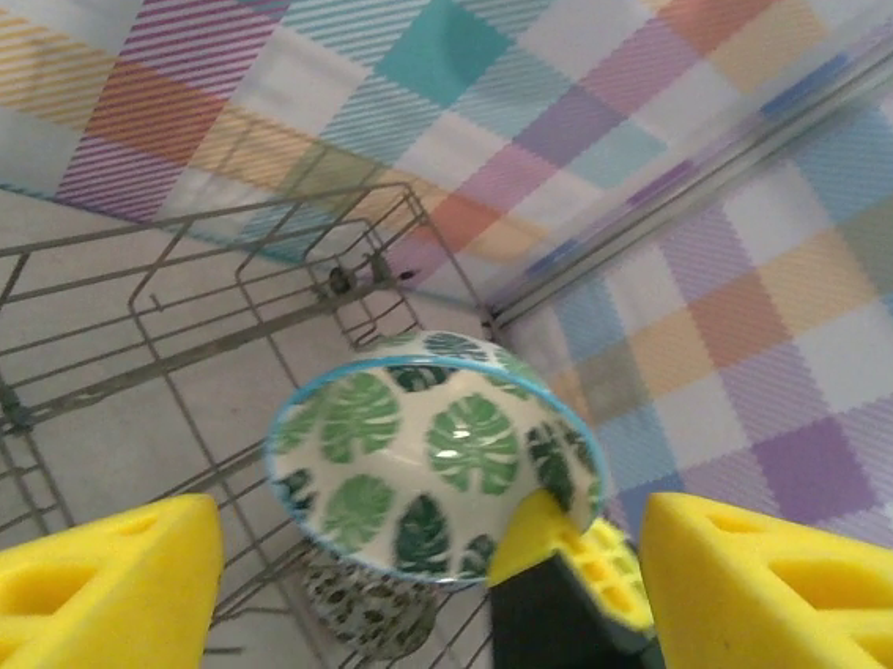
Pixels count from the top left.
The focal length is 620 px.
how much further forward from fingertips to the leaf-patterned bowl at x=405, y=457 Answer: 144mm more.
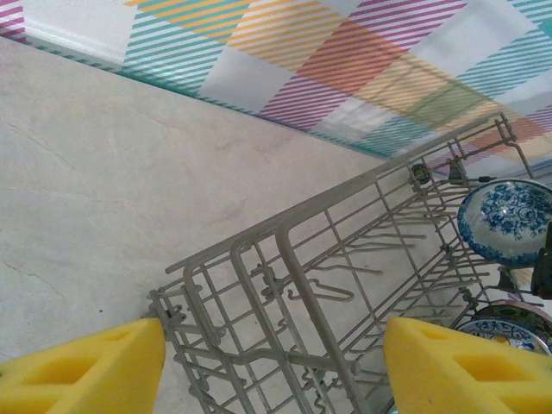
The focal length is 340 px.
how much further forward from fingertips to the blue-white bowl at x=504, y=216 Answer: 310mm more.
